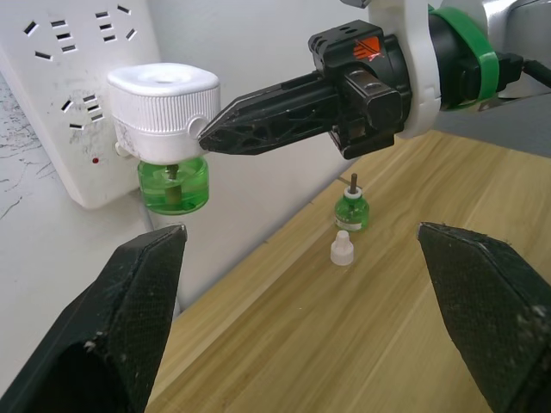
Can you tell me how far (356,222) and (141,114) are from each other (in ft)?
1.105

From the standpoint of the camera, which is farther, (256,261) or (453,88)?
(256,261)

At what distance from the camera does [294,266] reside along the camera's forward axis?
41.4cm

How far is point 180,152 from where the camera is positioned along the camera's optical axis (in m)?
0.175

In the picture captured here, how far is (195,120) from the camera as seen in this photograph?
0.551 feet

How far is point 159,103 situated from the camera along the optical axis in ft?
0.525

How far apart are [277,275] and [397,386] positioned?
0.168m

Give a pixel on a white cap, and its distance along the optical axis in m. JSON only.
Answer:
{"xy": [342, 249], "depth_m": 0.404}

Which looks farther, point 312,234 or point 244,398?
point 312,234

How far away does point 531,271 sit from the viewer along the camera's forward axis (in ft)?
0.223

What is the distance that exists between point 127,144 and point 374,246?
1.068 feet

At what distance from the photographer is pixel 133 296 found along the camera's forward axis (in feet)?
0.215

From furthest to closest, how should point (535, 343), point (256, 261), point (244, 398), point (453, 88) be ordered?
point (256, 261), point (244, 398), point (453, 88), point (535, 343)

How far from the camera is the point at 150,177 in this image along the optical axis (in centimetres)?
18.8

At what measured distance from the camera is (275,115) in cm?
16.1

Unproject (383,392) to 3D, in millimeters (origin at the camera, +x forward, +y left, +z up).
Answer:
(295, -96, -164)

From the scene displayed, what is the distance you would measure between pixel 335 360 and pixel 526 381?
284 millimetres

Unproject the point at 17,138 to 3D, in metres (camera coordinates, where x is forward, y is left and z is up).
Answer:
(0.204, 0.155, 0.041)

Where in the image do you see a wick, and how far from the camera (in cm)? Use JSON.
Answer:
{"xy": [353, 182], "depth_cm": 43.2}

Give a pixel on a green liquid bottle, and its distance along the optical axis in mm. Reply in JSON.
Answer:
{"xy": [174, 184], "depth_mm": 189}
